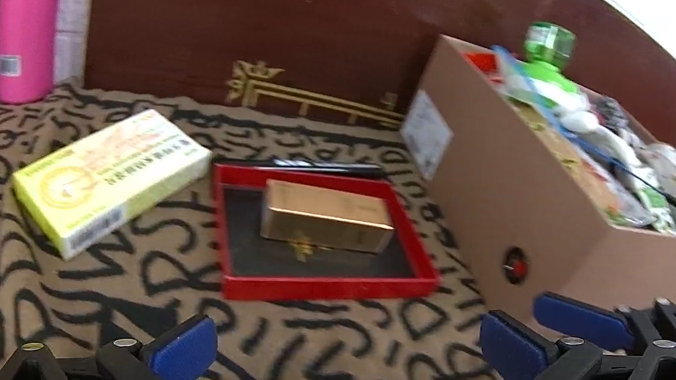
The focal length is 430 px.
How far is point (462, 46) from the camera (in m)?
0.392
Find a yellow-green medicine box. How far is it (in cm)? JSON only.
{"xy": [87, 189], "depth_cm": 21.9}
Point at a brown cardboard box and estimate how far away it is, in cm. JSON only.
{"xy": [506, 196], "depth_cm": 29.1}
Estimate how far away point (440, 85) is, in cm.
37.9
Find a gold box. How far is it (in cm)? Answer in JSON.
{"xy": [309, 215], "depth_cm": 26.5}
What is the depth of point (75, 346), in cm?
16.2
